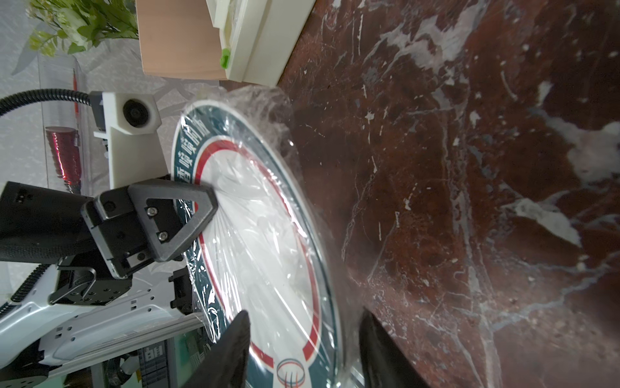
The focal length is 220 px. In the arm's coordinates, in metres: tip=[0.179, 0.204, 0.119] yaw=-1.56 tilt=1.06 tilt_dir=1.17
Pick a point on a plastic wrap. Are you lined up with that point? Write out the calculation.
Plastic wrap: at (257, 262)
Spot straight below the gripper: (440, 263)
Offset right in the picture: about -0.053 m
Offset up in the picture: about 0.007 m
Picture right, in the arm's axes = (cos(yaw), sin(yaw)) = (cos(-1.56), sin(-1.56)) = (0.011, -1.000)
Picture up, in the arm's axes = (-sin(yaw), cos(yaw)) = (1.000, 0.011)
Move = offset right * picture right + offset up * picture up = -0.053 * (0.011, -1.000) + 0.007 * (1.000, 0.011) = (0.006, 0.053) m
New position = tip + move = (0.179, 0.204) + (0.006, 0.053) = (0.185, 0.257) m
Length of the move = sqrt(0.006^2 + 0.053^2) = 0.053 m
Lined up (within 0.02 m)? 0.053 >= 0.02, so no
